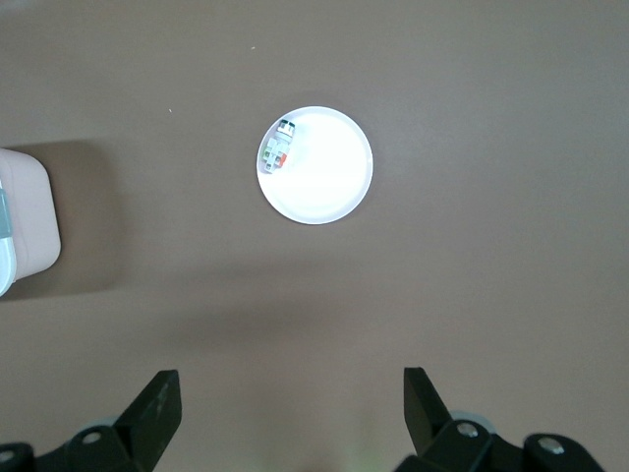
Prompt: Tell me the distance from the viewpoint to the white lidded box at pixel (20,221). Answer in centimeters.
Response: ~54.0 centimeters

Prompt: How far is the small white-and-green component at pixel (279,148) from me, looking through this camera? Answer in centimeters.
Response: ~58.3 centimeters

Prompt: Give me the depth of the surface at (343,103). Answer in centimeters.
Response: ~60.7 centimeters

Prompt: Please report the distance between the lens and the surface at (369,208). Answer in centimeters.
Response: ~62.5 centimeters

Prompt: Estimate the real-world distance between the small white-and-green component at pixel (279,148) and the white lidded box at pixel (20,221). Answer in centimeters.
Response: ~38.8 centimeters

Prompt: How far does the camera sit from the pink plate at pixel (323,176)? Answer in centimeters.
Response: ~62.0 centimeters

